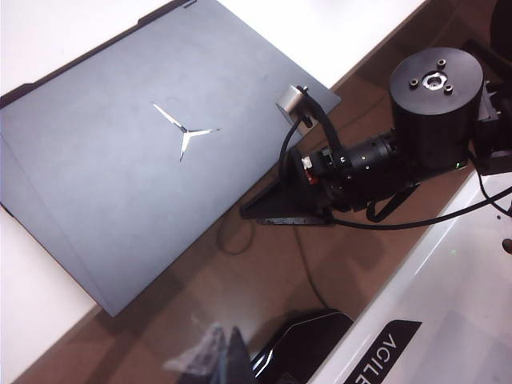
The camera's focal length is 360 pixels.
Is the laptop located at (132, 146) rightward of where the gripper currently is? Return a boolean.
false
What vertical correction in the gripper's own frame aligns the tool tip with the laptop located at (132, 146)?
2.6 inches down
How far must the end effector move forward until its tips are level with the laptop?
11.9 inches
